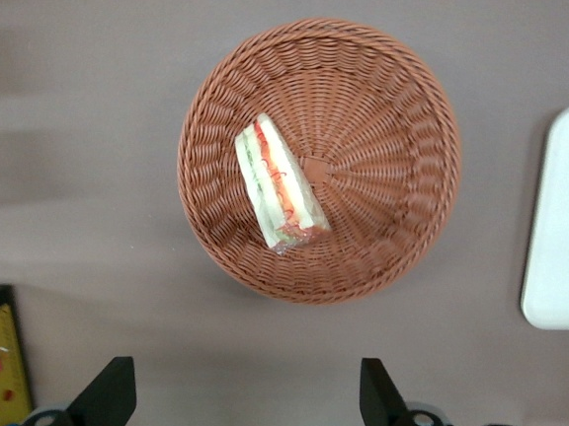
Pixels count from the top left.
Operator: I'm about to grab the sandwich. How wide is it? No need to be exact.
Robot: Looks like 56 mm.
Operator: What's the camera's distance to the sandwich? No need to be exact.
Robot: Close to 355 mm.
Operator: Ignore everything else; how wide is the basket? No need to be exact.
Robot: Close to 291 mm.
